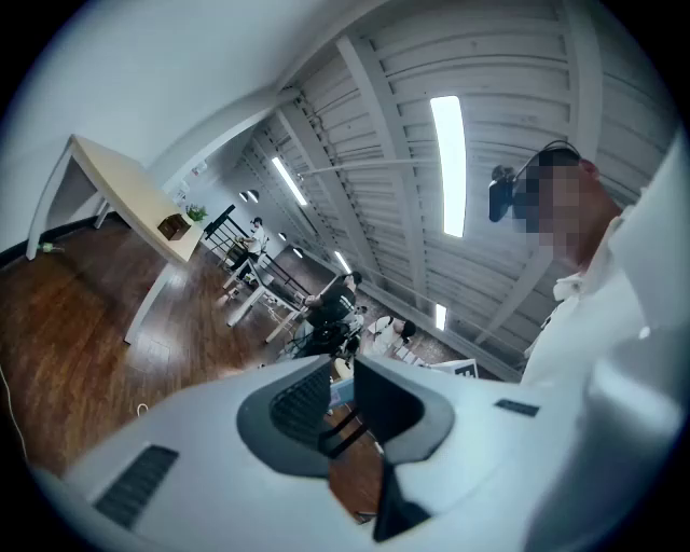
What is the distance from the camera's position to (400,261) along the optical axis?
130.65 inches

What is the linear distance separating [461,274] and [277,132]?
14.382 ft

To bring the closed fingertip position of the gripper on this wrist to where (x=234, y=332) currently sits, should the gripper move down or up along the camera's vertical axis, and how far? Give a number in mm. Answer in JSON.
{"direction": "down", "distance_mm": 644}

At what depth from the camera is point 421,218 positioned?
2.123 m

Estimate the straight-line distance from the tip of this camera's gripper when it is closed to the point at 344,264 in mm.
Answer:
4119

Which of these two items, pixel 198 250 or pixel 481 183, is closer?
pixel 481 183

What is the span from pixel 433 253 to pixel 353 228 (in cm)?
169.4

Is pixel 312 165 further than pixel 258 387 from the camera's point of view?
Yes

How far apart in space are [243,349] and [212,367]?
0.570 metres

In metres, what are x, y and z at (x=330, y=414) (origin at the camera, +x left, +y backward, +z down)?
(0.193, -1.739, 1.816)

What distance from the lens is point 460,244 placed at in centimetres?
193.7

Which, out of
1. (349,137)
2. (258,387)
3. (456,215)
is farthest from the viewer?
(349,137)

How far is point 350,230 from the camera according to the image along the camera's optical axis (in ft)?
10.974

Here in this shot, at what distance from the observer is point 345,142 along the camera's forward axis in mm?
1958

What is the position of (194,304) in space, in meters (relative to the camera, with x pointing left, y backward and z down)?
(1.696, -1.432, 0.326)

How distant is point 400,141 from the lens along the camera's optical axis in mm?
1344

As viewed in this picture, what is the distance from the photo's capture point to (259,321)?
2543 mm

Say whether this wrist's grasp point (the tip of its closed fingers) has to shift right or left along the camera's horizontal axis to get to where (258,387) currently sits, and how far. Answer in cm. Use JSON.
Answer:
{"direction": "left", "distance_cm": 4.8}

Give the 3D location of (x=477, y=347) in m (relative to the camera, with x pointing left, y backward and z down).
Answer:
(-2.830, -2.760, 1.550)

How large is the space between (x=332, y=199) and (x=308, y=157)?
2.740 ft

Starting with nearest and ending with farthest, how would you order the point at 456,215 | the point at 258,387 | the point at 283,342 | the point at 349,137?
the point at 258,387 < the point at 456,215 < the point at 349,137 < the point at 283,342

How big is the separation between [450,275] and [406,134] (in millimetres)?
2223

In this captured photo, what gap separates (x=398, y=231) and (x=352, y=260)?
1770mm

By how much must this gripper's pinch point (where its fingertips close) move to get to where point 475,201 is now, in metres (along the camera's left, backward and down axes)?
(-1.407, -1.280, -0.864)

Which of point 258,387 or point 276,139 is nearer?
point 258,387

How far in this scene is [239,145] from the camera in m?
2.727

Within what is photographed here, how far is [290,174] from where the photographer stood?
268.6 centimetres
